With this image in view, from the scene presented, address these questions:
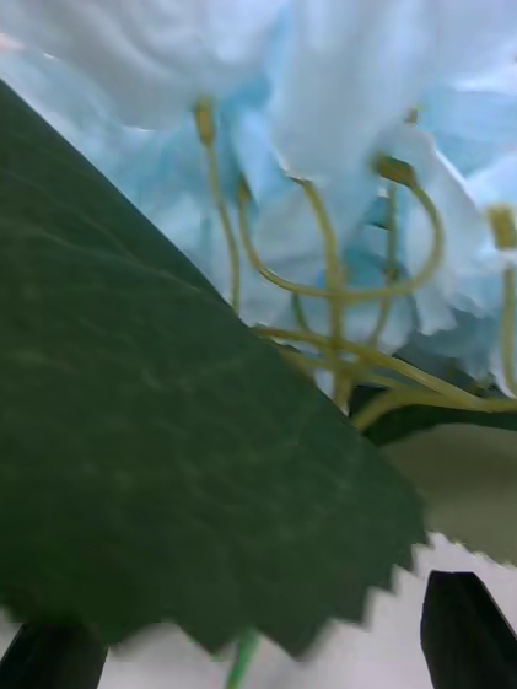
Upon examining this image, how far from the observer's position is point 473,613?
91mm

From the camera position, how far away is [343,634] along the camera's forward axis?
13.7cm

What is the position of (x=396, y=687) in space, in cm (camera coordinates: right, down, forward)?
(3.9, 9.6, 13.3)

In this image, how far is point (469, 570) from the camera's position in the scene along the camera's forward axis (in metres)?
0.137

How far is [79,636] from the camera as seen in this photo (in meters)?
0.093

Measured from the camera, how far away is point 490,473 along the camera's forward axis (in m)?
0.140

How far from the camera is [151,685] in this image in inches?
5.38

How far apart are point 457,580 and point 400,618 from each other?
4.8cm

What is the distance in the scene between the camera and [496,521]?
140 mm

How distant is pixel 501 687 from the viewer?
0.079m

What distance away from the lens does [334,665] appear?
0.443 ft

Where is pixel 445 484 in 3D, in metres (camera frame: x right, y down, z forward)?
(0.054, 0.041, 0.140)

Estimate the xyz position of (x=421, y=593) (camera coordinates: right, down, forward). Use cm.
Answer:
(4.7, 7.2, 13.8)
